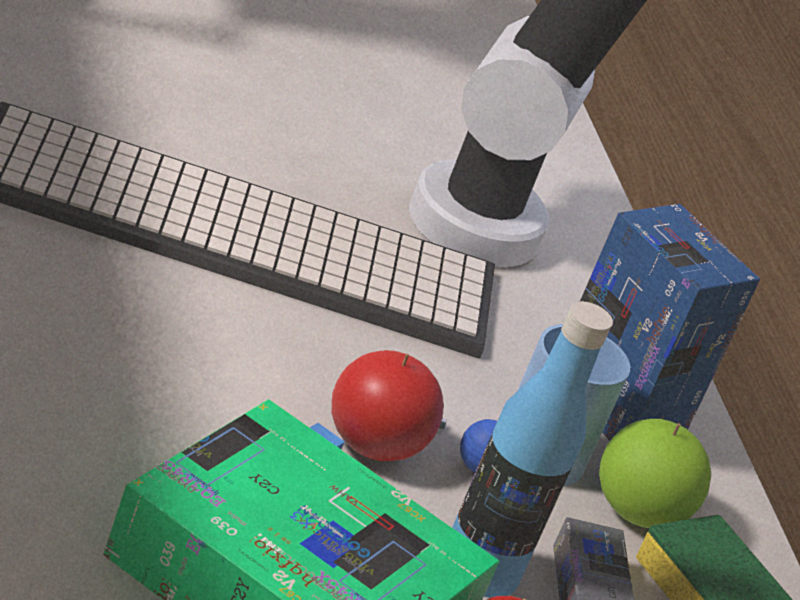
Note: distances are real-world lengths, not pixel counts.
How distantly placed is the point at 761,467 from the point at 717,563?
1.561 m

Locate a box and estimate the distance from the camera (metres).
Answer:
[667, 310], 1.901 metres

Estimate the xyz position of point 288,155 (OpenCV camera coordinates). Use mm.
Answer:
(-97, -125, 2169)

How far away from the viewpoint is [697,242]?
6.329 feet

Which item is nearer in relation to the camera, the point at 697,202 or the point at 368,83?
the point at 368,83

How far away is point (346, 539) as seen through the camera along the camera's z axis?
5.461ft

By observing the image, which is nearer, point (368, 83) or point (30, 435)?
point (30, 435)

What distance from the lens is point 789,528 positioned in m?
3.271

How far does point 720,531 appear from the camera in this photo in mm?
1860

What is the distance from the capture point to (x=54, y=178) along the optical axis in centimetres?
199.3

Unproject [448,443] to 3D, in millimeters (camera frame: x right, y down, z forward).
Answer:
(37, 109, 1900)

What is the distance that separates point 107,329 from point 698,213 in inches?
83.51

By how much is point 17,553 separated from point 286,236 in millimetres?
468

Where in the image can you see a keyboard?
(243, 231)

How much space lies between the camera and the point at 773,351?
3619 mm

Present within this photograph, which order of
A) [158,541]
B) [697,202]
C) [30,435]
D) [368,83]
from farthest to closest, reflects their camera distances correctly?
[697,202], [368,83], [30,435], [158,541]

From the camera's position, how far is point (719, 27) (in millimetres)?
4462

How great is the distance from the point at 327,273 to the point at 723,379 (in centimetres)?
159.8

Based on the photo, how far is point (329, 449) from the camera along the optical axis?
173.8 cm
